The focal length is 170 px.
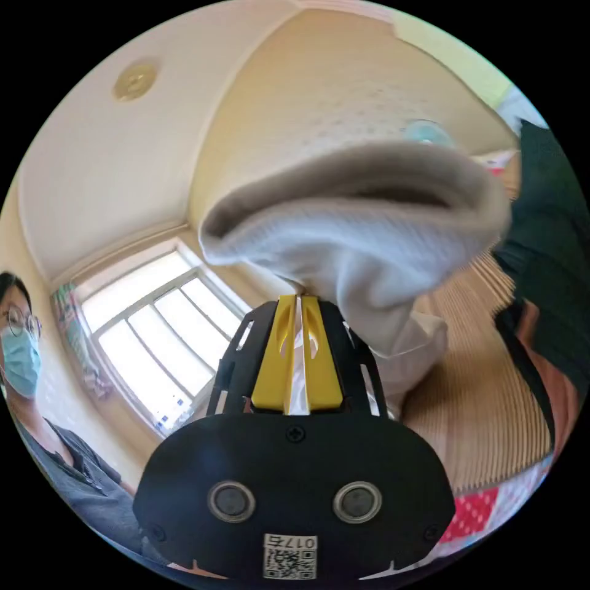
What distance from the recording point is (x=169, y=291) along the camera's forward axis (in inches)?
83.71

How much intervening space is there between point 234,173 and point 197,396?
8.807 ft

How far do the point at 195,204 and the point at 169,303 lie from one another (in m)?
1.653

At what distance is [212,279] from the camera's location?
97.74 inches

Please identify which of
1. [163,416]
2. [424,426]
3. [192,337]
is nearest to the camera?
[424,426]

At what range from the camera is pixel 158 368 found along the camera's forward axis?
1522 mm

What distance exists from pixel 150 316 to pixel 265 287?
1683 mm

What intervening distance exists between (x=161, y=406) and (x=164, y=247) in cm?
232.8

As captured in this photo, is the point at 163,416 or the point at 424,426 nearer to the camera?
the point at 424,426

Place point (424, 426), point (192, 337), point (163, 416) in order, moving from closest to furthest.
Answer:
point (424, 426), point (163, 416), point (192, 337)

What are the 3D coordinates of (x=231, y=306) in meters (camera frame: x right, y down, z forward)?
(-0.961, 0.072, 2.499)

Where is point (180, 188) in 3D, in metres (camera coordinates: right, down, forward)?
(-1.840, -1.815, 2.044)

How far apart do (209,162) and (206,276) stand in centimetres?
173.5

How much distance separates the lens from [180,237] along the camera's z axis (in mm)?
2372

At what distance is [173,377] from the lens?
1.572m

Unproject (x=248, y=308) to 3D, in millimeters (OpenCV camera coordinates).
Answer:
(-655, 93, 2380)

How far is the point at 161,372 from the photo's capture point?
1.518 metres

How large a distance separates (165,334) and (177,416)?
1022 mm

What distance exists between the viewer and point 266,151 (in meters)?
1.433

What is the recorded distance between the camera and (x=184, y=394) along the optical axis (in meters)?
1.533

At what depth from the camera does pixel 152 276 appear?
2065 millimetres
